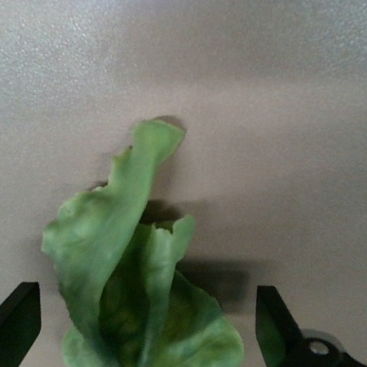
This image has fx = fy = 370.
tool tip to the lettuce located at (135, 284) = 4 centimeters.
